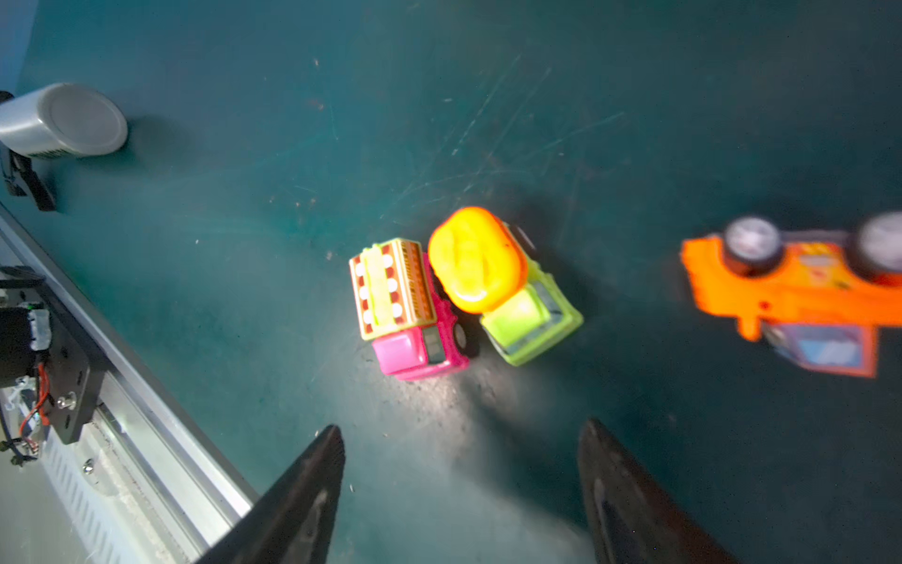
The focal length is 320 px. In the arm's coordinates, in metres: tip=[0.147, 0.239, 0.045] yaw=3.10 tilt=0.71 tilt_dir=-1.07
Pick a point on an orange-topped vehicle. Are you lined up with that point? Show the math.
Orange-topped vehicle: pixel (809, 288)
Where the gripper would land if it went straight down: (485, 403)
Offset right in the picture ≈ 0.087 m
Offset up in the picture ≈ 0.041 m
Picture right, in the arm's axes = (cos(yaw), sin(yaw)) = (cos(3.10), sin(3.10)) = (-0.999, 0.042)
Picture up, in the arm's axes = (-sin(yaw), cos(yaw)) = (-0.042, -0.999)
Move = offset right * picture right + offset up * picture up = 0.087 * (-0.999, 0.042) + 0.041 * (-0.042, -0.999) = (-0.089, -0.037) m
New position = tip + move = (0.147, 0.239) + (-0.089, -0.037) = (0.058, 0.202) m
Distance to move = sqrt((-0.089)^2 + (-0.037)^2) = 0.096 m
Lined up (within 0.02 m)? 0.096 >= 0.02, so no
